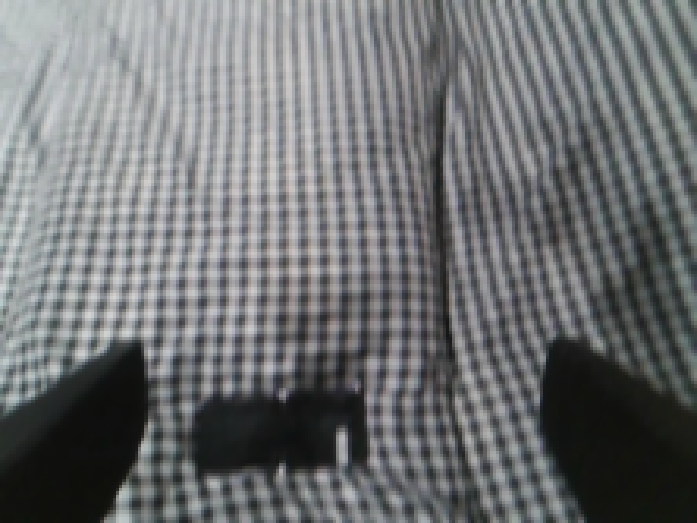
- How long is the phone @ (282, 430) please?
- roughly 165 mm
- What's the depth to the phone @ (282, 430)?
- roughly 515 mm
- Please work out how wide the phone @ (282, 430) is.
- roughly 70 mm
